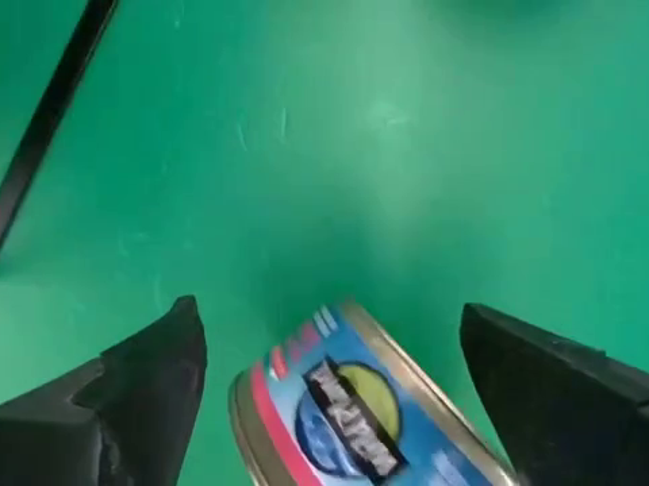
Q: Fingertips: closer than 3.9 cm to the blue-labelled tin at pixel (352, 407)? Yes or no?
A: yes
